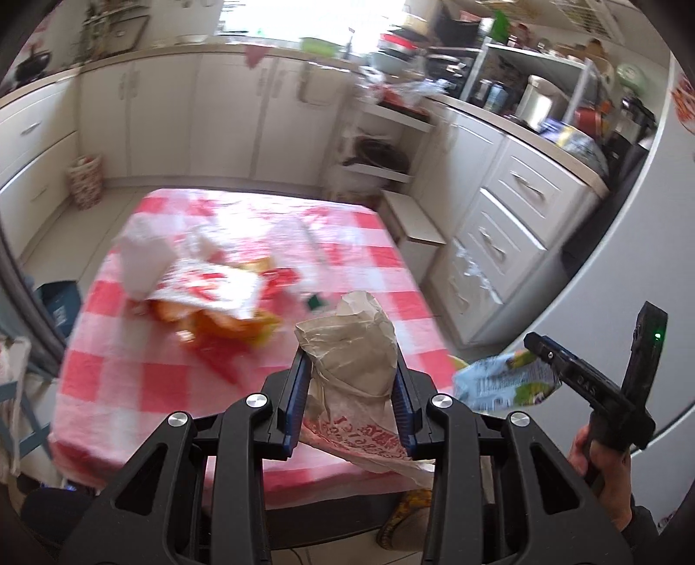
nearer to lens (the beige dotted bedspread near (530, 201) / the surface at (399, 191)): Not visible
camera depth of the table near (130, 378) (centimetres): 19.4
the crumpled plastic bag near (354, 370) camera depth (centimetres): 10.0
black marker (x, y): Not in frame
the white paper bag near (143, 257) depth (from camera) (centimetres): 20.5
